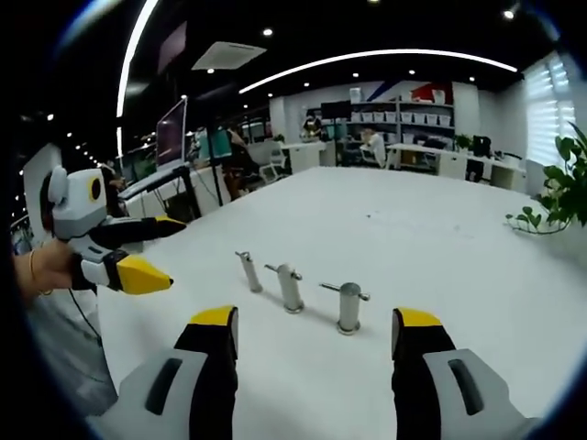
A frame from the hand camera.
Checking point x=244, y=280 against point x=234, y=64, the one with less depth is point x=244, y=280.
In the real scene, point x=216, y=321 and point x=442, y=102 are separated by 5.69m, point to point.
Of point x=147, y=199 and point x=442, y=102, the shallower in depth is point x=147, y=199.
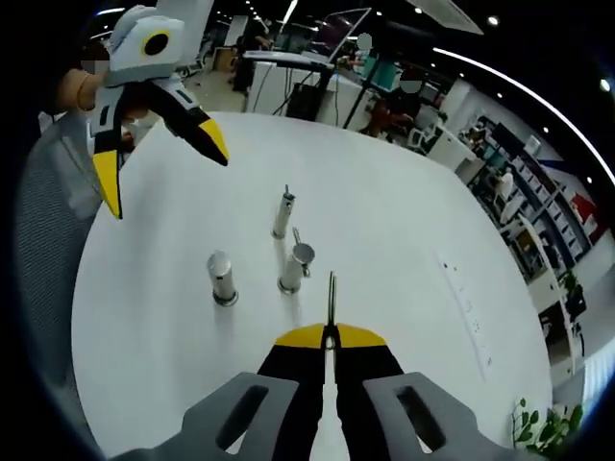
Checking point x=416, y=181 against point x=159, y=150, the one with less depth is point x=159, y=150.
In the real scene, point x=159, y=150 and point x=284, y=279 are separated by 0.34m, point to point.
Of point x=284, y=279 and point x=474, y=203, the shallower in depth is point x=284, y=279.
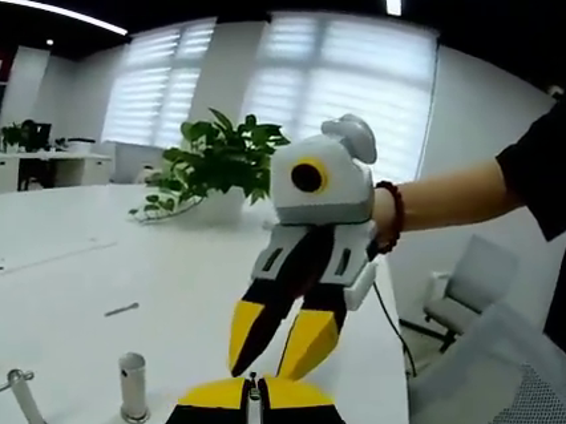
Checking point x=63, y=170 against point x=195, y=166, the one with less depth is point x=195, y=166.
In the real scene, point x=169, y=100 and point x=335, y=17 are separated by 2.25m, point to point.
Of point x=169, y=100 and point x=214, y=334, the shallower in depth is point x=214, y=334.
